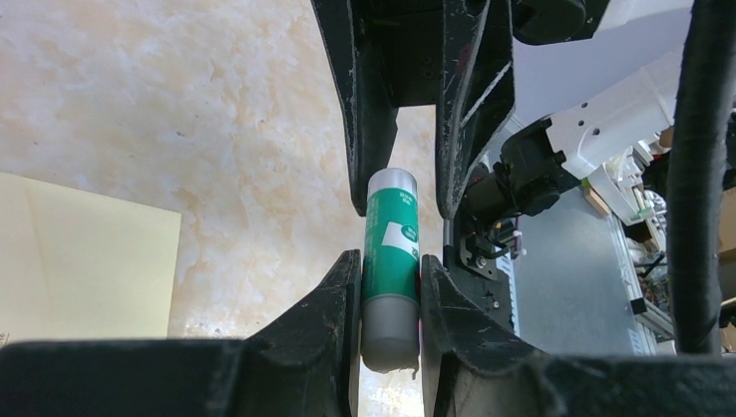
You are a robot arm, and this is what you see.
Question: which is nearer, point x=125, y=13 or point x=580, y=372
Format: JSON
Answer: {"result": "point x=580, y=372"}

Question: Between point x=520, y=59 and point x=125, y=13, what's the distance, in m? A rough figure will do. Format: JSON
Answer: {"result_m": 0.61}

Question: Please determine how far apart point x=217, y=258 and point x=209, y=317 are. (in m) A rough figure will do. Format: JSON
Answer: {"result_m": 0.04}

